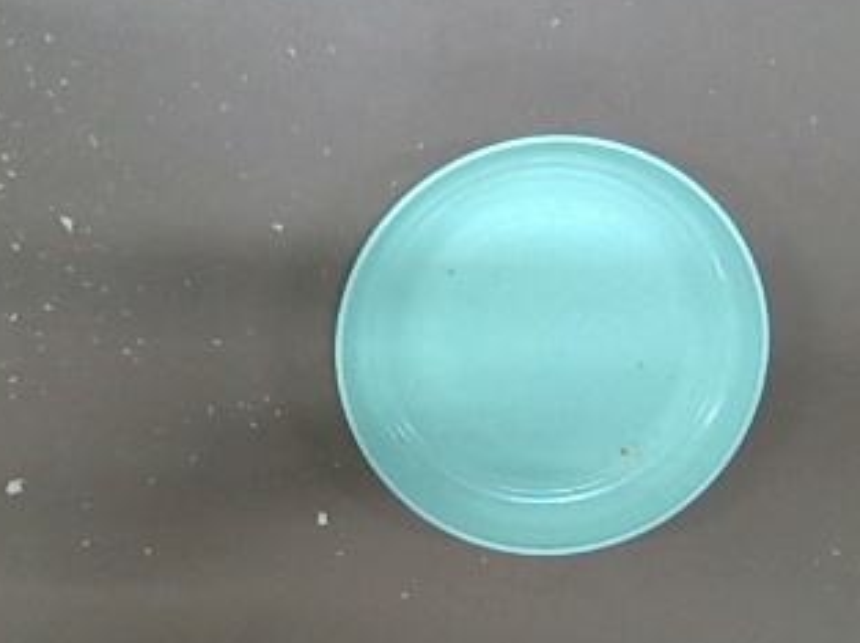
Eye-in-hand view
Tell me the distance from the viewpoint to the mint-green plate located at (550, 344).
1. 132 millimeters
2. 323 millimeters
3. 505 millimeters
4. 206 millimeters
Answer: 3
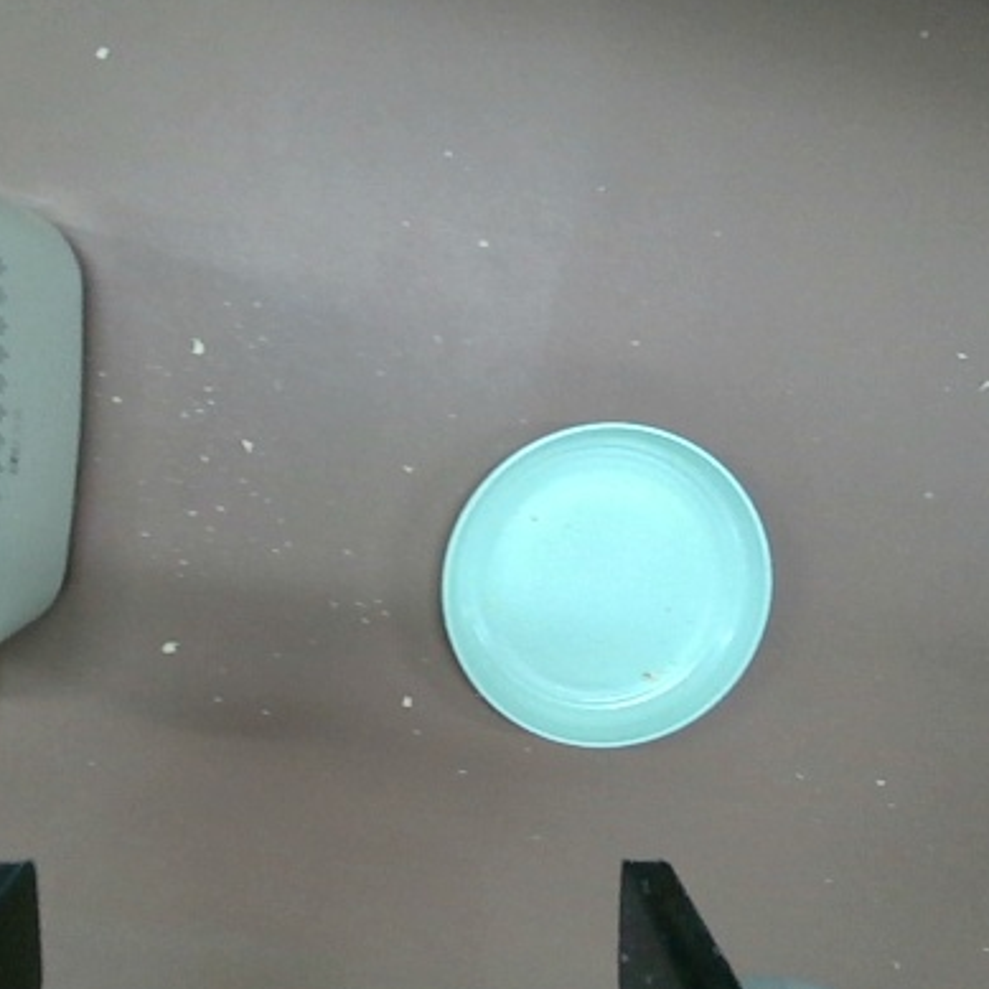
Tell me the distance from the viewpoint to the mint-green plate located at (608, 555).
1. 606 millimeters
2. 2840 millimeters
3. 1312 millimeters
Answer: 1
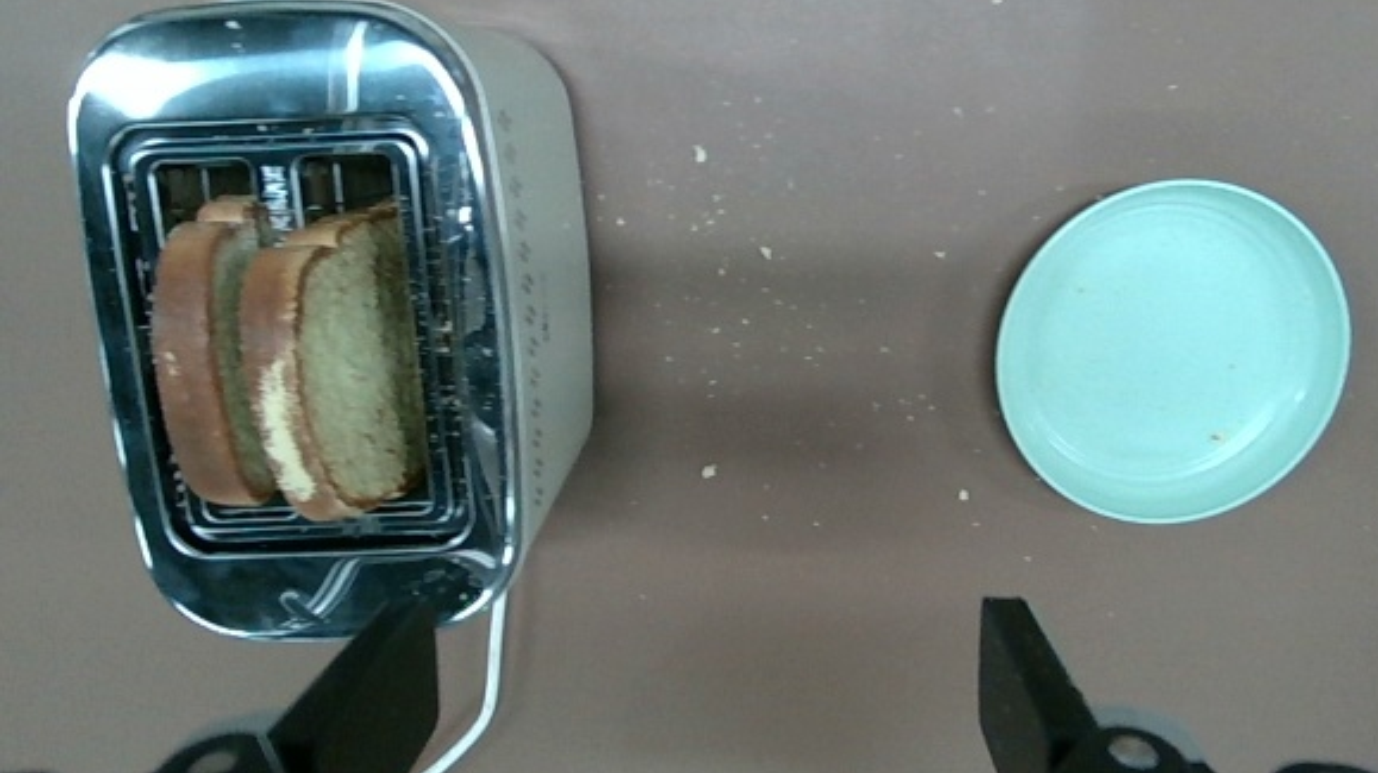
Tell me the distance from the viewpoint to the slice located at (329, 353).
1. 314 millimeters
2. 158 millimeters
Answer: 1
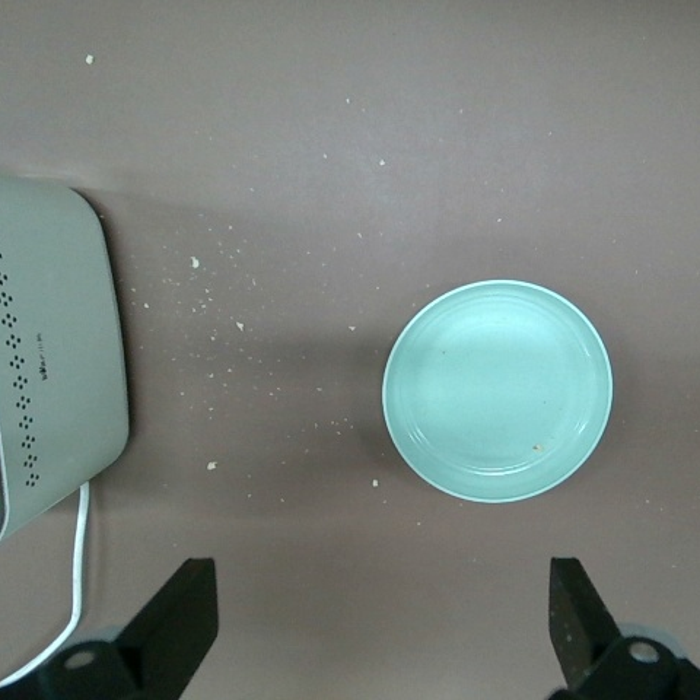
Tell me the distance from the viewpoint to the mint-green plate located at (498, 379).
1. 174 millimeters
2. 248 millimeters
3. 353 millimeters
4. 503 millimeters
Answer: 4
